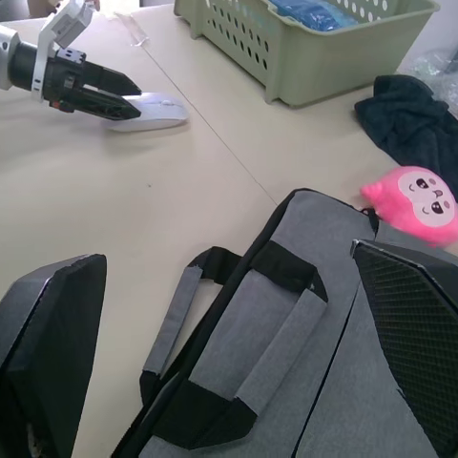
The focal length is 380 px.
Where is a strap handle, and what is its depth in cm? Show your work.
Location: (214, 264)
Edges: (140, 377), (222, 248)
Apparent size = sqrt((222 - 140)^2 + (377 - 248)^2) = 153 px
Actual size: about 13.2 cm
Distance from the camera = focal length * actual size / apparent size = 380 * 13.2 / 153 = 32.8 cm
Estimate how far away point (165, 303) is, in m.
0.33
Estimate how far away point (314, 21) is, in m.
0.58
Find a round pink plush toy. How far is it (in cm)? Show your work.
Location: (413, 199)
Edges: (390, 172), (446, 244)
Apparent size = sqrt((446 - 390)^2 + (244 - 172)^2) = 91 px
Actual size: about 9.4 cm
Distance from the camera = focal length * actual size / apparent size = 380 * 9.4 / 91 = 39.3 cm
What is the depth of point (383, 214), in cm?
39.3
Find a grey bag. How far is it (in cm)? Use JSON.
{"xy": [281, 374], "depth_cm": 24.3}
